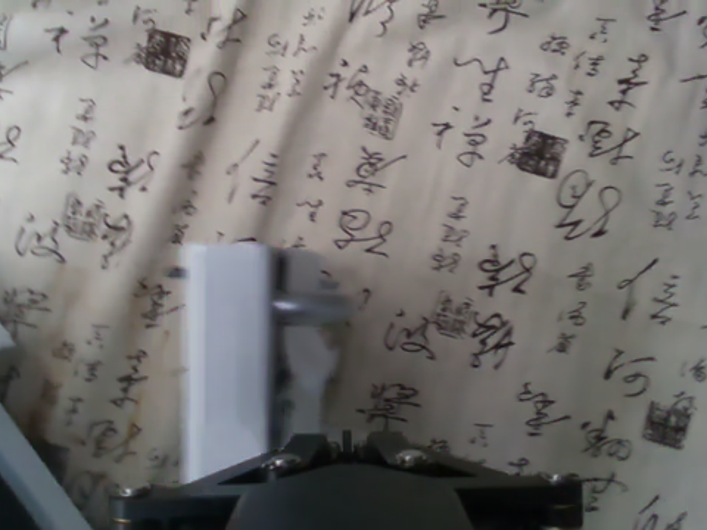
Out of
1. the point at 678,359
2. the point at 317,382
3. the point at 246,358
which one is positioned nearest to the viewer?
the point at 246,358

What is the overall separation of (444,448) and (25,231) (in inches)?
13.76

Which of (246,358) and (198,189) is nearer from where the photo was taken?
(246,358)

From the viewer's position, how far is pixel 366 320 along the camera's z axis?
49.5 cm

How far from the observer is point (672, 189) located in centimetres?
48.8

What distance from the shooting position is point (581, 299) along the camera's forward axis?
0.49 metres

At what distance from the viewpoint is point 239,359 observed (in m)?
0.23

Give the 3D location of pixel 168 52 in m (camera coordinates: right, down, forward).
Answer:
(-0.137, -0.157, 0.493)

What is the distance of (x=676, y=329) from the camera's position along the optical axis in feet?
1.60

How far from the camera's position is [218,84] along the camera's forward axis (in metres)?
0.49

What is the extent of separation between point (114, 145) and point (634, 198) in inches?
15.16

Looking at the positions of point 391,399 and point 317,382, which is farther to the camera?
point 391,399

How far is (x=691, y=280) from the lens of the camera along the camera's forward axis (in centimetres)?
48.6

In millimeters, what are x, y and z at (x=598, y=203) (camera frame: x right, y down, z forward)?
(180, -45, 487)

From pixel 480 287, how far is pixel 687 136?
187 mm

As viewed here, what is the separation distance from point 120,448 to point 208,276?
32.3 cm

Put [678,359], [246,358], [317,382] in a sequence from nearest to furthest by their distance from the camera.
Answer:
1. [246,358]
2. [317,382]
3. [678,359]

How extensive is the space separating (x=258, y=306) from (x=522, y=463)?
332 mm

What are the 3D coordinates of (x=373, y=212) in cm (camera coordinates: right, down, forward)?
(1.5, -3.9, 49.4)

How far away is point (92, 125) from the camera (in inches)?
19.57

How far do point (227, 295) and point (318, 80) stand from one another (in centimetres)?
30.2

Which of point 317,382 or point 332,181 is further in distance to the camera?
point 332,181

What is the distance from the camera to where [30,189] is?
0.50 meters
